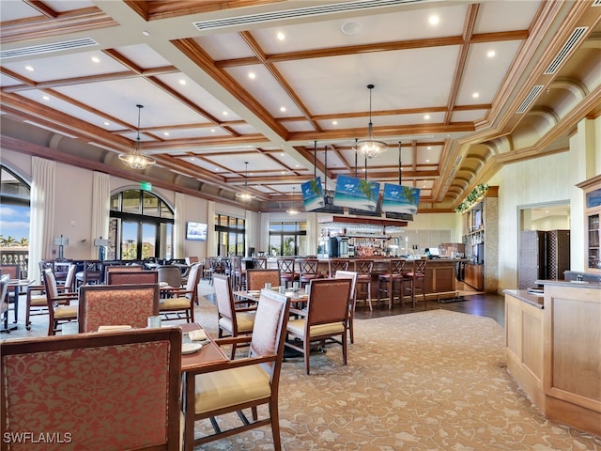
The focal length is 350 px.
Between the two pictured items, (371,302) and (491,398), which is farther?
(371,302)

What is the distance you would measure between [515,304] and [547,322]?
30.4 inches

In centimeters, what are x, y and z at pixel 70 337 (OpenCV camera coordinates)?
(-86, 42, 129)

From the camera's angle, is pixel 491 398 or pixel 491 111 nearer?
pixel 491 398

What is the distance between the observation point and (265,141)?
810 cm

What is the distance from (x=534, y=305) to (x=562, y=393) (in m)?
0.67

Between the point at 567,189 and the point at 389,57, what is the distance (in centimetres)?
604

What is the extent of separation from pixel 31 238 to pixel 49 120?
3.01m

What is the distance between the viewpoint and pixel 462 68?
4.87m

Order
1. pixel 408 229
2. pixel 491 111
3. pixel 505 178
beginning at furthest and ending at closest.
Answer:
pixel 408 229, pixel 505 178, pixel 491 111

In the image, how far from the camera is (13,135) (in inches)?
306

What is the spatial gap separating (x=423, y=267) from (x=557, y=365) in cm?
585

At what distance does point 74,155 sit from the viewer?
914cm

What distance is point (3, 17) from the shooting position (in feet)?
13.4

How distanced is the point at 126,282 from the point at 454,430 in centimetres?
406

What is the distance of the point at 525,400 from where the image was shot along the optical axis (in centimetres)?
304

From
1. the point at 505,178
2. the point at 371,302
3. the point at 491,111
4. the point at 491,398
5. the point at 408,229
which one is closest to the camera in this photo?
the point at 491,398

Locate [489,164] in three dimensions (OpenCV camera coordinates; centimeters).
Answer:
(568, -182, 1038)

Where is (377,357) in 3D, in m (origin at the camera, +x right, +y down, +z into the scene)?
(0.94, 1.60, 4.19)

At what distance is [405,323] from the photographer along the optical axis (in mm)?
6082

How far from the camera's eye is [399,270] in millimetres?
8195

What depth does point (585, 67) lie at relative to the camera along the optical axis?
5770 millimetres

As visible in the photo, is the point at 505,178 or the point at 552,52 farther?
the point at 505,178
